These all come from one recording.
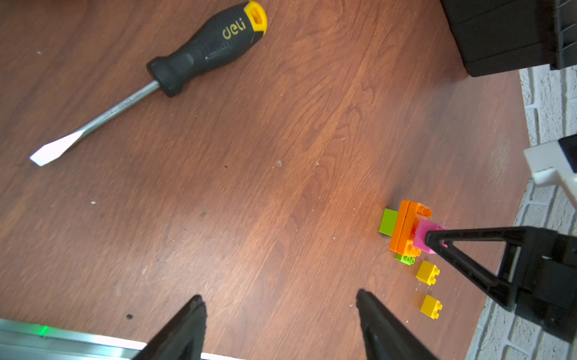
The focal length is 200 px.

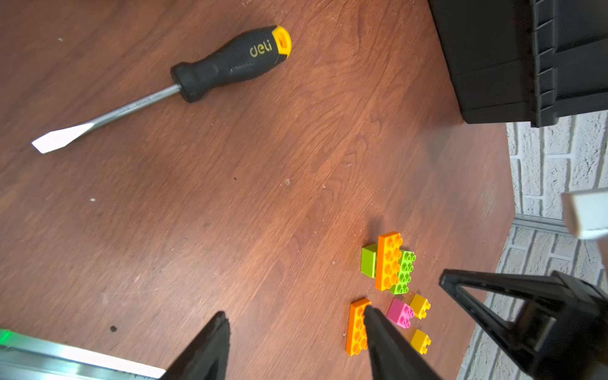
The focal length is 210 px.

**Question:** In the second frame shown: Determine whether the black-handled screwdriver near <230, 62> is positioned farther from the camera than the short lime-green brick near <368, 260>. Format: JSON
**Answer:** {"estimate": false}

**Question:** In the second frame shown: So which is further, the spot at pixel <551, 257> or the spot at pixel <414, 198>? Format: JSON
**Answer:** {"estimate": "spot at pixel <551, 257>"}

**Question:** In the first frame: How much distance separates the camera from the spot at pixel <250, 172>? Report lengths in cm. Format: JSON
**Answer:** {"estimate_cm": 18.0}

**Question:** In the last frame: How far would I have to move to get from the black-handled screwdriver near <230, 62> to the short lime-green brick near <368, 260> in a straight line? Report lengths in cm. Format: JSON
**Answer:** {"estimate_cm": 24.6}

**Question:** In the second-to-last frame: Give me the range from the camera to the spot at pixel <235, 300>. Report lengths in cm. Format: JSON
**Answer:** {"estimate_cm": 19.0}

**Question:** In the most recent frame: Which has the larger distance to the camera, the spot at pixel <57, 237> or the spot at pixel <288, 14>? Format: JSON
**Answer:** {"estimate": "spot at pixel <288, 14>"}

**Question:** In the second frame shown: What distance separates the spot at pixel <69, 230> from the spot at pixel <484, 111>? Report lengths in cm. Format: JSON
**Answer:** {"estimate_cm": 53.7}

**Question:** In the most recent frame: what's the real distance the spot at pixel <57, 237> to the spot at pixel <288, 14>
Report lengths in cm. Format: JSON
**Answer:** {"estimate_cm": 22.2}

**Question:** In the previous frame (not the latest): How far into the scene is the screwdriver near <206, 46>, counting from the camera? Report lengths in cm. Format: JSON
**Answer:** {"estimate_cm": 13.1}

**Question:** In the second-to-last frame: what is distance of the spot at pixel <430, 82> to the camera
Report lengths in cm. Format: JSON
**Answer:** {"estimate_cm": 30.0}

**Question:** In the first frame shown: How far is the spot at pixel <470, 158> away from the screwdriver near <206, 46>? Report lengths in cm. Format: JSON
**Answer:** {"estimate_cm": 49.8}

